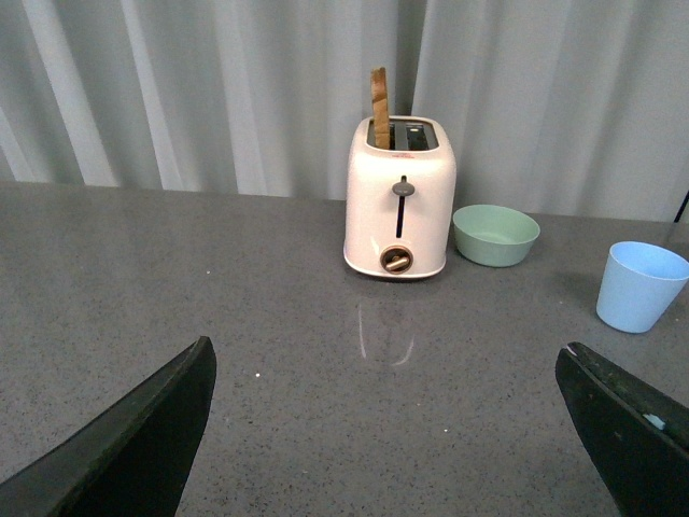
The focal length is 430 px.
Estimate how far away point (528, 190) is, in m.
0.731
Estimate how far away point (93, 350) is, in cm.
44.6
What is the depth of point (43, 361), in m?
0.432
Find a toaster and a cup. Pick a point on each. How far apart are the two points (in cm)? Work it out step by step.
Toaster: pixel (401, 187), depth ≈ 46.9 cm
Cup: pixel (632, 284), depth ≈ 45.2 cm
Offset in the image plane ≈ 26.6 cm
Depth offset = 46.9 - 45.2 = 1.7 cm
Total distance = sqrt(offset in the image plane^2 + depth offset^2) = sqrt(26.6^2 + 1.7^2) = 26.7 cm
